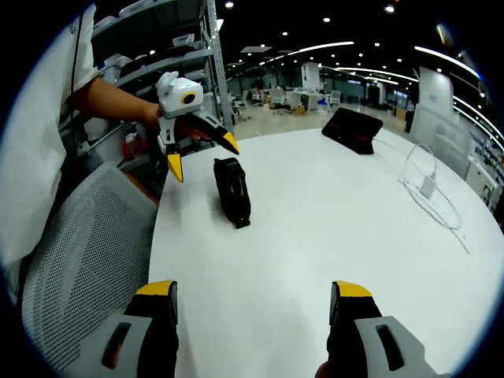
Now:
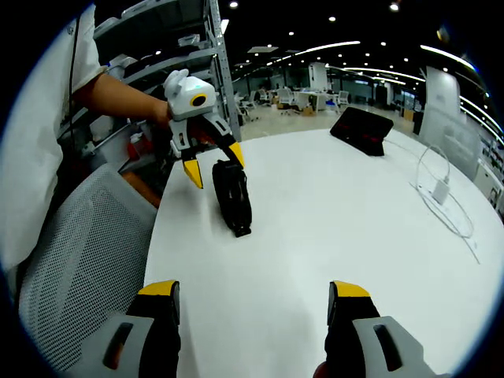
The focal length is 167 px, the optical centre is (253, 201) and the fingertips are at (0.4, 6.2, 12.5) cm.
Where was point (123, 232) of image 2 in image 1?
[125, 230]
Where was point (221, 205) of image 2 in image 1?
[222, 200]
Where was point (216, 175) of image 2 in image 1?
[218, 172]
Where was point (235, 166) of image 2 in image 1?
[234, 163]
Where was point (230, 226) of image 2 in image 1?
[230, 218]
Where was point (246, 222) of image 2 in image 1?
[246, 215]
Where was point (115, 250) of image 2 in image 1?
[118, 247]
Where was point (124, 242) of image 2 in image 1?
[127, 239]
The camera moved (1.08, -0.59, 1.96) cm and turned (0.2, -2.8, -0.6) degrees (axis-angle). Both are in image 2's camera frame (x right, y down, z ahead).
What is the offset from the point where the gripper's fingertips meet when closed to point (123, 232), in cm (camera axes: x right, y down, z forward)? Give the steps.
Same point in image 1: (125, 230)
Lens distortion: too large to triangulate
Depth ≈ 22.9 cm
Right of the camera ≈ -23.6 cm
Down from the camera ≈ 5.7 cm
Offset = (right, down, depth) − fingertips = (-23.6, 5.7, 22.9) − (0.4, 6.2, 12.5) = (-24.0, -0.5, 10.4) cm
Between the fingers? no
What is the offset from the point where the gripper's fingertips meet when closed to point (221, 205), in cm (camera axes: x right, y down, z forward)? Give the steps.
Same point in image 1: (222, 200)
Lens distortion: small
With the camera's turn undone = (222, 200) rotated by (-0.2, 2.8, 0.6) degrees = (230, 200)
Shift in x = 230 − 221 = 9 px, too small to triangulate
Depth ≈ 24.4 cm
Right of the camera = (x − centre x) × depth / focal length = (221 − 253) × 24.4 / 167 = -4.7 cm
Down from the camera = (y − centre y) × depth / focal length = (205 − 201) × 24.4 / 167 = 0.6 cm
Offset = (right, down, depth) − fingertips = (-4.7, 0.6, 24.4) − (0.4, 6.2, 12.5) = (-5.1, -5.6, 11.9) cm
Between the fingers? no
